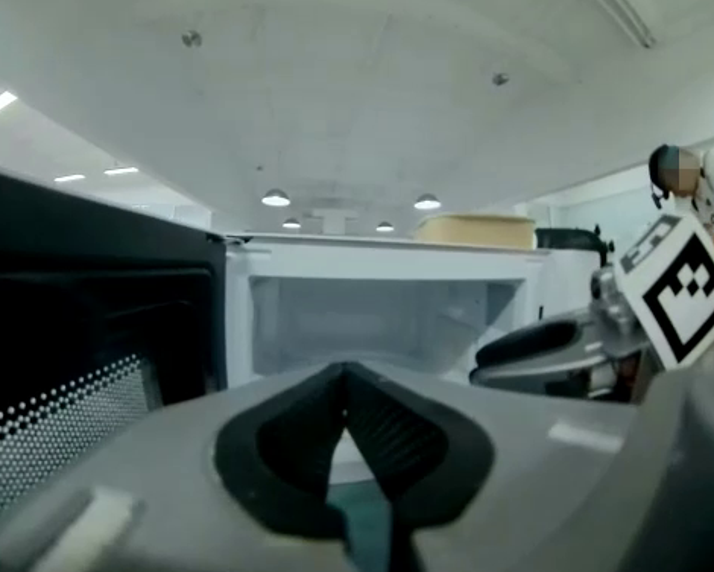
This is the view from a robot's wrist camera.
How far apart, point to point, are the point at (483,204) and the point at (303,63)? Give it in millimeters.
4558 millimeters
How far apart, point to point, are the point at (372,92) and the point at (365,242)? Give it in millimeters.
3477 millimeters
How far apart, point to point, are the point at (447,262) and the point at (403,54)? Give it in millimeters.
3245 millimeters
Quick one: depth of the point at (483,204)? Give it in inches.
185.1 inches
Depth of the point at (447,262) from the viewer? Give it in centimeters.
21.6 centimeters
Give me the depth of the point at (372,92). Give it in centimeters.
249.1 centimeters
